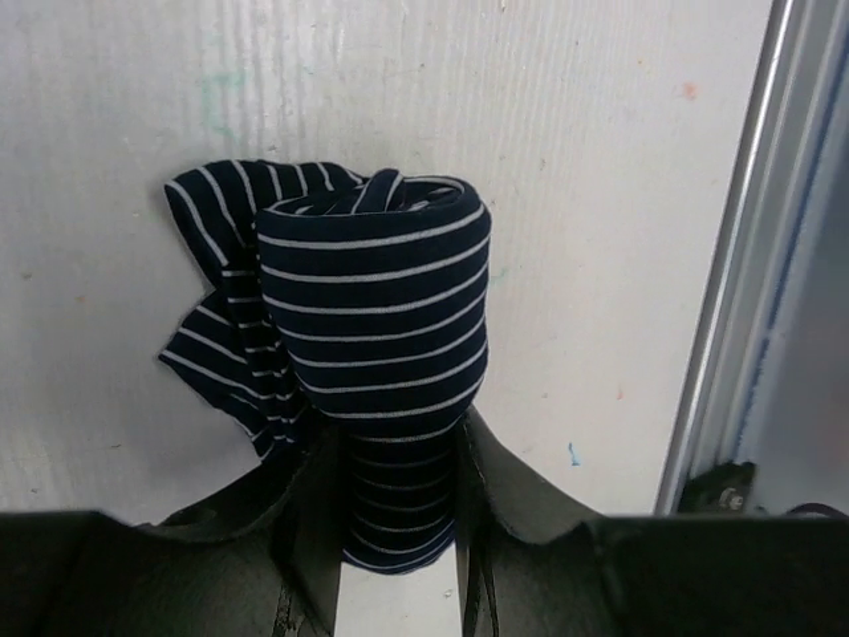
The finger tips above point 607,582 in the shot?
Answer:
yes
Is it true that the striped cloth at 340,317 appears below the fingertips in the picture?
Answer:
no
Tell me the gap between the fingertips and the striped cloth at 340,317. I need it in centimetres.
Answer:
4.8 centimetres
